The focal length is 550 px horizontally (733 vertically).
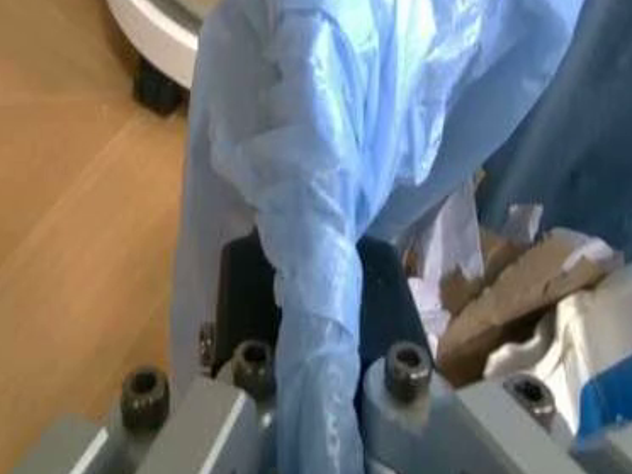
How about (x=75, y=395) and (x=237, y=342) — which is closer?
(x=237, y=342)

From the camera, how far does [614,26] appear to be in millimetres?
192

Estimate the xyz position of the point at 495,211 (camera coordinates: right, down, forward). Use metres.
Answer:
(0.070, -0.008, 0.227)

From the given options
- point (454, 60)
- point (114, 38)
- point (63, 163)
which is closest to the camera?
point (454, 60)

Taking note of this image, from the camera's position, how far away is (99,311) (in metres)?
0.524

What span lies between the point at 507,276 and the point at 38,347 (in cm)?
44.5

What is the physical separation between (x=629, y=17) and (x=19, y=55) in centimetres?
65.2

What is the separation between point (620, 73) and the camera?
0.649 ft

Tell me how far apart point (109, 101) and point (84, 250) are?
160 mm

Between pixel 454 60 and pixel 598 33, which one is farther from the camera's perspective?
pixel 598 33

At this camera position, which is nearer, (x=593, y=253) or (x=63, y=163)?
(x=593, y=253)

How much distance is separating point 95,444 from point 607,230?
0.198m

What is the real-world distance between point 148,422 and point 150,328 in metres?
0.460

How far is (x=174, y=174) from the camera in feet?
2.011

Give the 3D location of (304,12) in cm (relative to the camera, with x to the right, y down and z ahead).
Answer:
(-0.2, -2.8, 9.3)

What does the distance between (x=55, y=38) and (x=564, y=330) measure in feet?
2.147

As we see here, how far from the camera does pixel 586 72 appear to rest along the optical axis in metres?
0.201

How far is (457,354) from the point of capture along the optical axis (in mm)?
200

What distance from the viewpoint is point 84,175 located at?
0.584 metres

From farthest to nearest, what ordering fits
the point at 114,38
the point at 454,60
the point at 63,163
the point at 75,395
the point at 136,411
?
the point at 114,38, the point at 63,163, the point at 75,395, the point at 454,60, the point at 136,411

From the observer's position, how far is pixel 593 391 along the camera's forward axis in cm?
19.7

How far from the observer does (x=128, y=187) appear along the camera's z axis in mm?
591

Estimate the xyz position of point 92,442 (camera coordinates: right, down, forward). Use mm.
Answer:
(-33, 23, 79)
